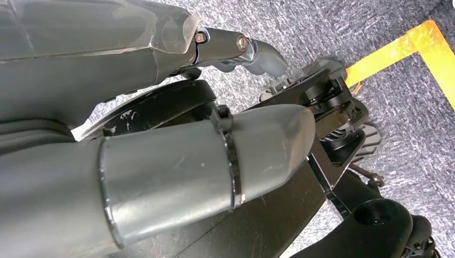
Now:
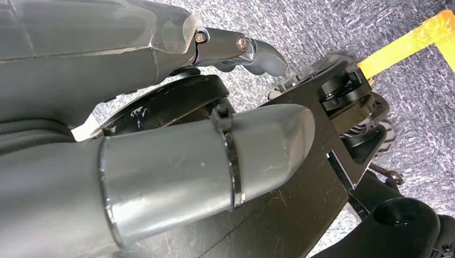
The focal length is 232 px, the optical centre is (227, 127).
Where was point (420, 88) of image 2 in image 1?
[404, 94]
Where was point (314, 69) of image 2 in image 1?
[304, 72]
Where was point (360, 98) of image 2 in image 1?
[341, 104]
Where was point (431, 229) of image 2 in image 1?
[404, 228]
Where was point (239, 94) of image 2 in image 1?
[231, 95]
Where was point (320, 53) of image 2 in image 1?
[310, 57]
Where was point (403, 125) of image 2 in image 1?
[388, 129]
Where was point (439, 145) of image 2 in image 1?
[422, 149]
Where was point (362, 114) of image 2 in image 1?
[341, 120]
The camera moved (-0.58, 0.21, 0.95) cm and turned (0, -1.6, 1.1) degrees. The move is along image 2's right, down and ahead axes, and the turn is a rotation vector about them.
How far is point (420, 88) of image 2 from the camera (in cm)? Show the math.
In image 1: (404, 94)
Lens distortion: small
With the camera's turn undone = (404, 94) rotated by (0, 1.6, -1.1) degrees = (414, 90)
Disparity in x = 414 − 420 = -6 px, too small to triangulate
Depth by eye ≈ 55.1 cm
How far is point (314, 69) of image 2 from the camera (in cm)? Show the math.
In image 1: (304, 72)
Lens distortion: small
With the camera's turn undone = (304, 72) rotated by (0, 1.6, -1.1) degrees = (310, 70)
Disparity in x = 310 − 314 = -4 px, too small to triangulate
Depth by eye ≈ 63.4 cm
